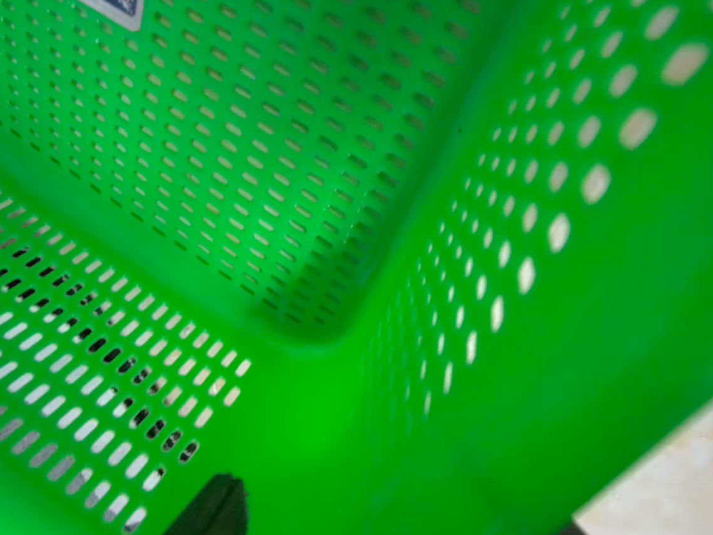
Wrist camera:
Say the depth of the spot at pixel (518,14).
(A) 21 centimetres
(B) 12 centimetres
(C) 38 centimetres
(B)

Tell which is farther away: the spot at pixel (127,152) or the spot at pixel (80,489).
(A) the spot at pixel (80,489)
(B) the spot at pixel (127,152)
(B)

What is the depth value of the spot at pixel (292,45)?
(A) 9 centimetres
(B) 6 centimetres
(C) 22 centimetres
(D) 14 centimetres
(D)

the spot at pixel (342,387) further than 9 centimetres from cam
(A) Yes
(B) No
(A)

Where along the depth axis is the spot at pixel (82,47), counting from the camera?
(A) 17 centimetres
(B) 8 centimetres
(A)

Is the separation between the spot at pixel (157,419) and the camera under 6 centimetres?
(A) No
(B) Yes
(A)

